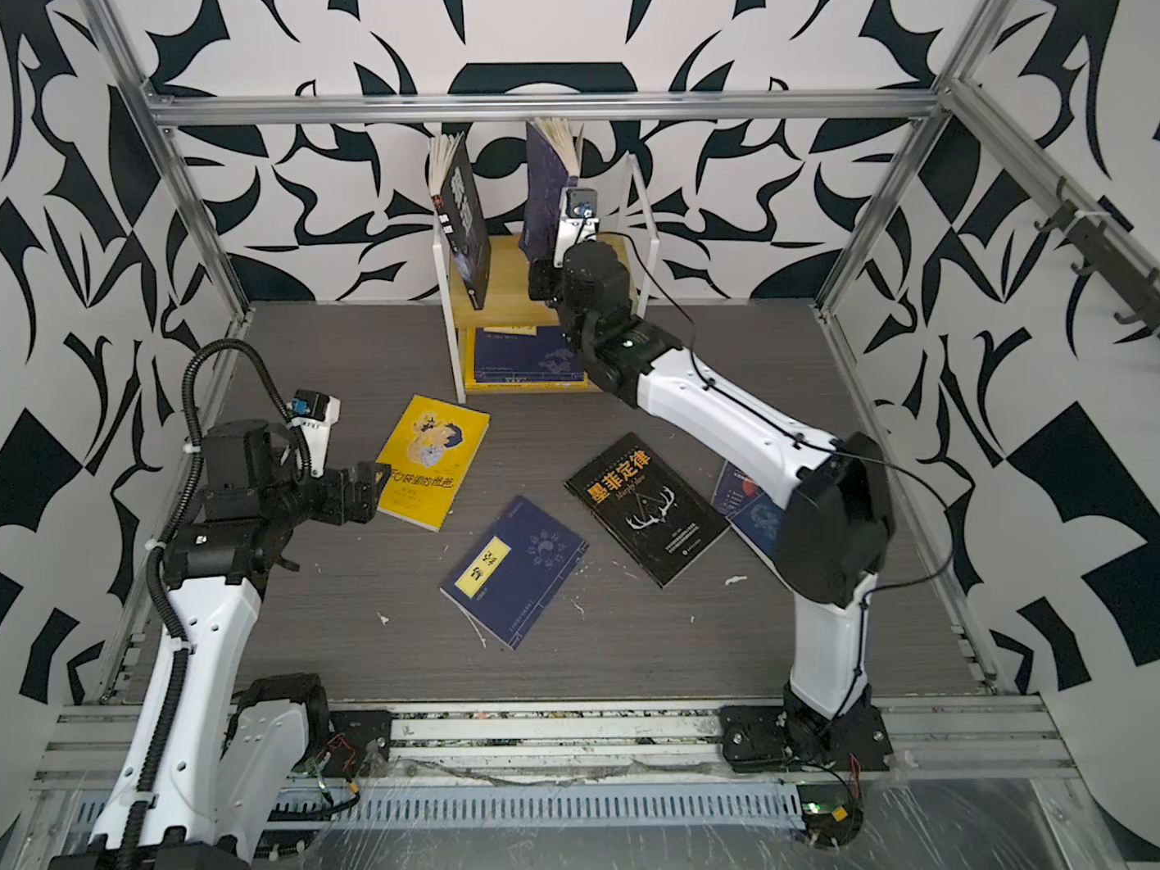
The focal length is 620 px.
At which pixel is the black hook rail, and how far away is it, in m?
(1103, 254), 0.664 m
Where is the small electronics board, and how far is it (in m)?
(832, 816), 0.713 m
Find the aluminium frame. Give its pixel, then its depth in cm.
(172, 111), 95.1 cm
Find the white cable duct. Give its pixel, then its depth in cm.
(718, 806), 71.6 cm
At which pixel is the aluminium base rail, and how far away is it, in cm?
(988, 740), 77.4 cm
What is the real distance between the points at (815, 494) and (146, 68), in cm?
104.4
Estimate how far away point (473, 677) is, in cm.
80.7
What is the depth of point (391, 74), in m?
0.932
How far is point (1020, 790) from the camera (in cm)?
73.3
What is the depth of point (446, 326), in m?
0.924
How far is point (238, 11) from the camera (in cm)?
86.6
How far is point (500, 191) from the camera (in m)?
1.082
